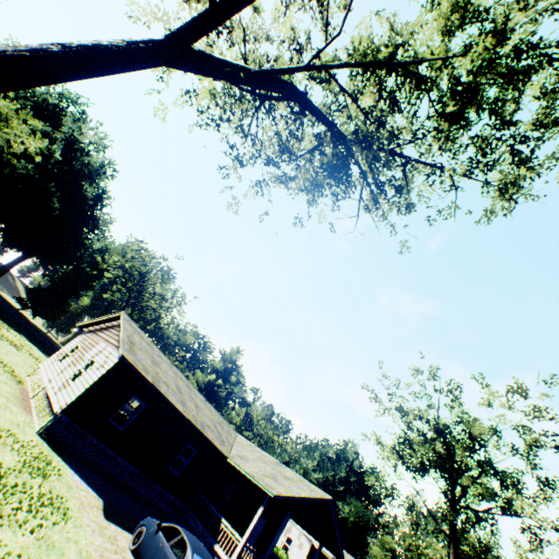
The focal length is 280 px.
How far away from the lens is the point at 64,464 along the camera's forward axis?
1202 cm

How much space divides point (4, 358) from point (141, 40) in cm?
2389

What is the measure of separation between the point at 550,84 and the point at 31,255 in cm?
7379

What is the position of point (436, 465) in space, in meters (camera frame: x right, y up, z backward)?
(12.95, -15.33, -23.08)

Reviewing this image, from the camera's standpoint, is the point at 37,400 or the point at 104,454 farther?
the point at 37,400

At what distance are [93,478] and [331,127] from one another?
19.1 metres

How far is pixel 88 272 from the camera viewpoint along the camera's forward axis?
72.1 metres

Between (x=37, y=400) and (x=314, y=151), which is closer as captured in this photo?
(x=314, y=151)

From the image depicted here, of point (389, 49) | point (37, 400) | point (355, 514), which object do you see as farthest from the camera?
point (355, 514)

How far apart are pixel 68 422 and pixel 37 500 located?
566cm

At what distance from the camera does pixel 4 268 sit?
7075cm

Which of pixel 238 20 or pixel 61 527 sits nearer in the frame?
pixel 61 527

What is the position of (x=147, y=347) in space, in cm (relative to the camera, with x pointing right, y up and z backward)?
(-880, -450, -1859)

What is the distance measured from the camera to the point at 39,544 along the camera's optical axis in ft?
22.4

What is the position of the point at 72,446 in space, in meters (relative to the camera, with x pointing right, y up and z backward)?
(-10.02, -8.08, -13.50)

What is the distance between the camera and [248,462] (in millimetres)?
18750

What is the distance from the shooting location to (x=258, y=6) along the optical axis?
31.5ft

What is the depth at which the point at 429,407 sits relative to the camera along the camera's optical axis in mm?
24750

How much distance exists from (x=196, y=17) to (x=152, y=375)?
15.5 metres

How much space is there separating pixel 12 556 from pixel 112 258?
274 feet

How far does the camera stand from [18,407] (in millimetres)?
13562

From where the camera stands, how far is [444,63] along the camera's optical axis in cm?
897

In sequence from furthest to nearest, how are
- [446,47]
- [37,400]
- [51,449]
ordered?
[37,400], [51,449], [446,47]
